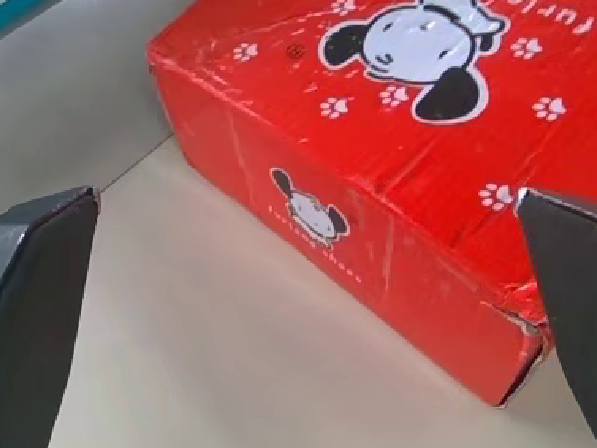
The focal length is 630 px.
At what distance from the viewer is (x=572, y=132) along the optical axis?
0.227m

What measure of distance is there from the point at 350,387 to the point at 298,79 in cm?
12.5

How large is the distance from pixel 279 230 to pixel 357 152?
77mm

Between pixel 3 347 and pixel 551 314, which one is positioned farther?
pixel 551 314

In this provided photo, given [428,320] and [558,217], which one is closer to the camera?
[558,217]

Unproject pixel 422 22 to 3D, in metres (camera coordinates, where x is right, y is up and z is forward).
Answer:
(0.051, 0.084, 0.261)

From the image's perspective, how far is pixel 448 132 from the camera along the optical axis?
0.763ft

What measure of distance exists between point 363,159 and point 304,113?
32 mm

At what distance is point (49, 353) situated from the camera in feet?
0.262

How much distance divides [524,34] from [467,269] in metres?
0.106

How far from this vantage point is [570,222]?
0.093 meters

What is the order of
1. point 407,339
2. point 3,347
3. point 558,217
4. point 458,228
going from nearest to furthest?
point 3,347 → point 558,217 → point 458,228 → point 407,339

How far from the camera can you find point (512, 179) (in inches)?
8.69

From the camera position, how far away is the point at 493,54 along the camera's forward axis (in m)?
0.247

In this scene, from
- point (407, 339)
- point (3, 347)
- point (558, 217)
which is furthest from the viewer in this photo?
point (407, 339)

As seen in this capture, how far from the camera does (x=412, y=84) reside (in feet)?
0.805

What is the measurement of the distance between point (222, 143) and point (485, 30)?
0.397 ft

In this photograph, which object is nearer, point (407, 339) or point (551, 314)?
point (551, 314)

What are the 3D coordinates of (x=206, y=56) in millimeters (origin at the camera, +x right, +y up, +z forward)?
(-40, 73, 268)

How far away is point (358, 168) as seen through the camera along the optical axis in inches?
8.99

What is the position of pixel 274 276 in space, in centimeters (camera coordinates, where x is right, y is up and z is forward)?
(-1.1, -2.3, 28.8)

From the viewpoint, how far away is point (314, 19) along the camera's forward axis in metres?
0.270

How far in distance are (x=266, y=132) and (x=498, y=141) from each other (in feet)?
0.282
